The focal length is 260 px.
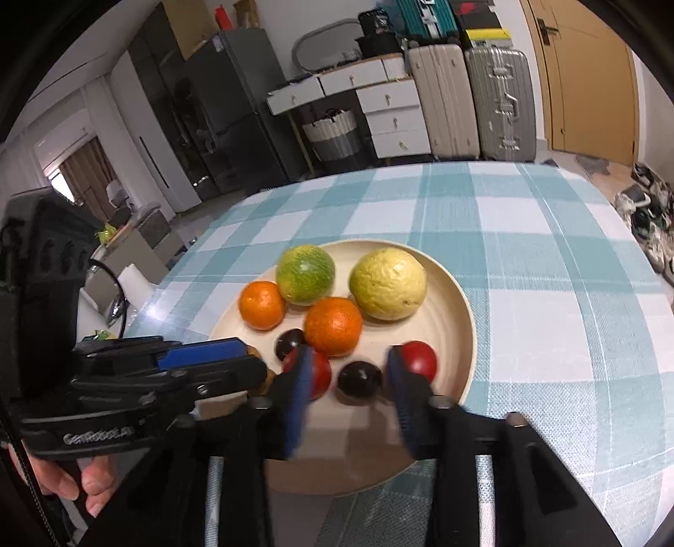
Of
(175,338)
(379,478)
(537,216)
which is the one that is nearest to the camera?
(379,478)

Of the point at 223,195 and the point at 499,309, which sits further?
the point at 223,195

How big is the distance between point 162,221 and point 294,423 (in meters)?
1.822

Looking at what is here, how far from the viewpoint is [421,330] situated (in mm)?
176

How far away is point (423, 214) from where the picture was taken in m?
0.276

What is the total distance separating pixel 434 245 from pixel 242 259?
0.786ft

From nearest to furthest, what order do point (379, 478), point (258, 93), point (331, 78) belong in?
point (379, 478) → point (331, 78) → point (258, 93)

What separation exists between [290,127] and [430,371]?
217.3 cm

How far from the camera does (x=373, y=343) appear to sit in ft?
0.601

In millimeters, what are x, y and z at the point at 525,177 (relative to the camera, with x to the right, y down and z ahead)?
(249, -162, 278)

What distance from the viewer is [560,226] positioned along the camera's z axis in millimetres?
201

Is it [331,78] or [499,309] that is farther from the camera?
[331,78]

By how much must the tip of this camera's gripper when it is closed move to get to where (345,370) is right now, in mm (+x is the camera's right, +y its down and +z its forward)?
(-3, 10, 18)

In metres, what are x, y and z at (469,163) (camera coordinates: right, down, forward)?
(0.190, -0.203, 0.344)

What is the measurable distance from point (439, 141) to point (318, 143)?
850 mm

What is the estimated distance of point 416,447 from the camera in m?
0.066

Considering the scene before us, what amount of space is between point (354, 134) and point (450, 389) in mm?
1888

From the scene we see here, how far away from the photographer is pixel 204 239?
43.9cm

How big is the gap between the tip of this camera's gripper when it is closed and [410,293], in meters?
0.065

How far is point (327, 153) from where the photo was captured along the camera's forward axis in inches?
66.03

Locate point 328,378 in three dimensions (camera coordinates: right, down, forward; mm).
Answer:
(-13, 55, 156)

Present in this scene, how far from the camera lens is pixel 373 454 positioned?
0.123 meters

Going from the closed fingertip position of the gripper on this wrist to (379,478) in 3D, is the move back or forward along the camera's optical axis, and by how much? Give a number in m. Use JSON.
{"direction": "back", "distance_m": 0.025}

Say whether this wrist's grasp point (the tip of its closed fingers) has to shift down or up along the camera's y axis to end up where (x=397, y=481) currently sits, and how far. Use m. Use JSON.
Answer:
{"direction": "down", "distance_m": 0.072}

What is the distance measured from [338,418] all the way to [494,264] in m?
0.177

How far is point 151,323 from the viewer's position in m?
0.303

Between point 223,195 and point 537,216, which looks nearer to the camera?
point 537,216
